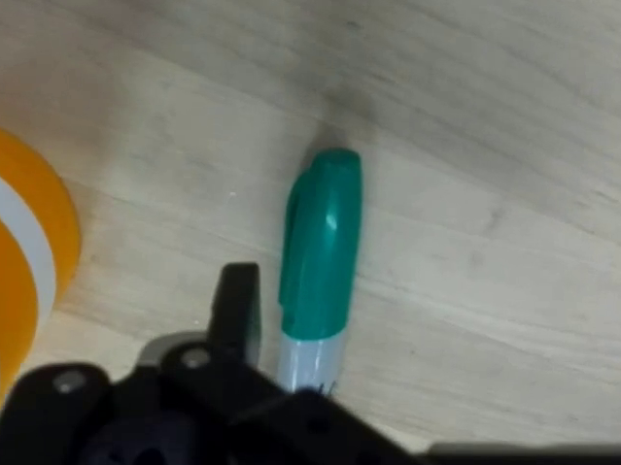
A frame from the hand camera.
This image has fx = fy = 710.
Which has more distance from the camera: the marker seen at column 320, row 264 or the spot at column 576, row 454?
the marker seen at column 320, row 264

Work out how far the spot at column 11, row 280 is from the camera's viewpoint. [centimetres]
15.7 cm

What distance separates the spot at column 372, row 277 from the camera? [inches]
8.2 in

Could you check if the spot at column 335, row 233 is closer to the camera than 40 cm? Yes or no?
yes

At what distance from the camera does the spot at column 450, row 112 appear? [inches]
7.4 in

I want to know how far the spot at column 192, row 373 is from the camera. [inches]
4.4 in

